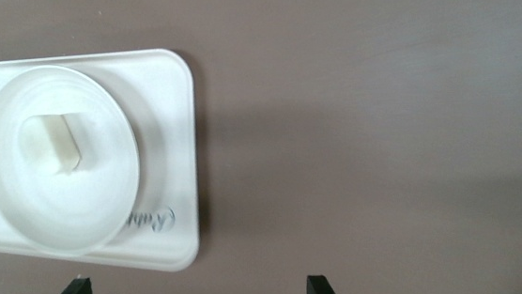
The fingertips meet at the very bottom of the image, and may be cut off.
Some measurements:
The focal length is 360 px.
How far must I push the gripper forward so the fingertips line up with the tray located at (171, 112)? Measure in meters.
0.204m
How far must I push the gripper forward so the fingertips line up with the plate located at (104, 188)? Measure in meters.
0.226m
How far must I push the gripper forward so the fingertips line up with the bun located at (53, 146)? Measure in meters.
0.222m
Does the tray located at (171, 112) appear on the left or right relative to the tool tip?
Left
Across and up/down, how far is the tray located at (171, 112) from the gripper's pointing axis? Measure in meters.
Left by 0.039m, up by 0.075m
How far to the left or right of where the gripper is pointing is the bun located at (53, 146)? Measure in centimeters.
Left by 16.6cm
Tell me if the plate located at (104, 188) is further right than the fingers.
Nope
